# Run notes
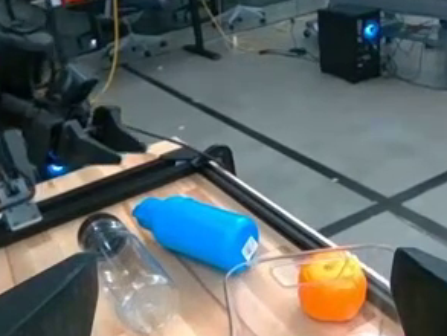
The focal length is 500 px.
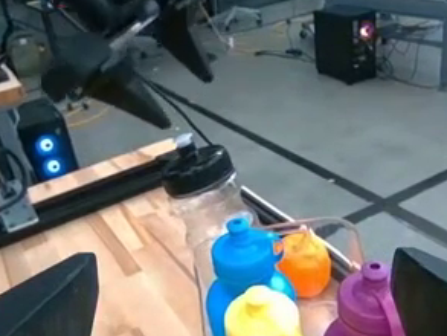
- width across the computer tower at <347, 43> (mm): 439
